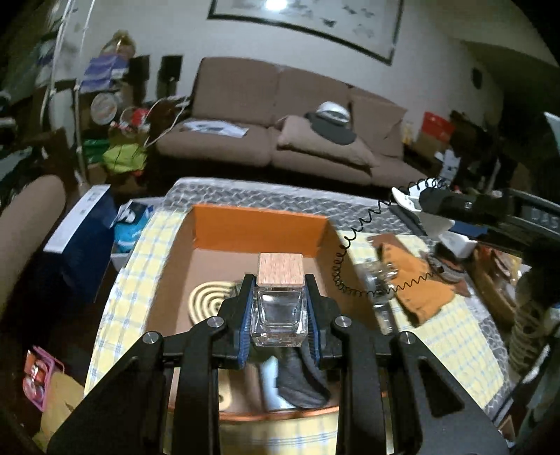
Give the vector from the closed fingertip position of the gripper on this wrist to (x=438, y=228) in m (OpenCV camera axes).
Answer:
(0.124, -0.033, 0.004)

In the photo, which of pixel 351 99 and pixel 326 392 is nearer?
pixel 326 392

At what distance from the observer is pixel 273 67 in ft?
4.231

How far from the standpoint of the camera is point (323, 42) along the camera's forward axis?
1.285 metres

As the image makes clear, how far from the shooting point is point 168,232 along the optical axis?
0.391 metres

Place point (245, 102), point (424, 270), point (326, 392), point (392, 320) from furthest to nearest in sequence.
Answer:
point (245, 102) → point (424, 270) → point (392, 320) → point (326, 392)

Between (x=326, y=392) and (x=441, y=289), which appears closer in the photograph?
(x=326, y=392)

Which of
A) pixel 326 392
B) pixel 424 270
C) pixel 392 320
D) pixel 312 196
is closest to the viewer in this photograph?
pixel 326 392

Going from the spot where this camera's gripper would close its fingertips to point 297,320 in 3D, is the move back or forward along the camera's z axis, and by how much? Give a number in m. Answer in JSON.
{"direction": "back", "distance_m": 0.029}

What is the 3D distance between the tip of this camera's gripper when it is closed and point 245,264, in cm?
24.7

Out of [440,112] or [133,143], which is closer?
[133,143]

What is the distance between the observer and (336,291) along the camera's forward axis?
12.41 inches

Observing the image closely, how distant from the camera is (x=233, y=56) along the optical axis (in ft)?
4.194

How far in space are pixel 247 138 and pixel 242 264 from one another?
85.4cm

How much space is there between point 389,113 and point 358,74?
1.521 feet

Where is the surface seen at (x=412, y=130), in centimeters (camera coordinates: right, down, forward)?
(143.6, -102.9, 182.5)

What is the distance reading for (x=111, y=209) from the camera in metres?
0.718

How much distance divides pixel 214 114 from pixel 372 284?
4.877 ft

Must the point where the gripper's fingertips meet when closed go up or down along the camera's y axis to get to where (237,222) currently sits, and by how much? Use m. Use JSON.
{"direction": "up", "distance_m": 0.041}

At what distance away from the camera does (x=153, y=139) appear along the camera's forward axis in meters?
0.937

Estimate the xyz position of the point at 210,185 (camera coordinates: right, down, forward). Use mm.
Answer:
(-188, -113, 574)

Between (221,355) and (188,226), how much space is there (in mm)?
275

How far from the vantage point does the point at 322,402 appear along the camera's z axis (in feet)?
0.554

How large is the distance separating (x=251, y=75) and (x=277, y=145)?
742 mm

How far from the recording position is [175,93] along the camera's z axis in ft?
4.441

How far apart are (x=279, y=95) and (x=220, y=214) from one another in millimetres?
1374

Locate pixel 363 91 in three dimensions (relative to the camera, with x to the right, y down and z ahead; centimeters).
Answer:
(71.3, -113.0, 145.4)
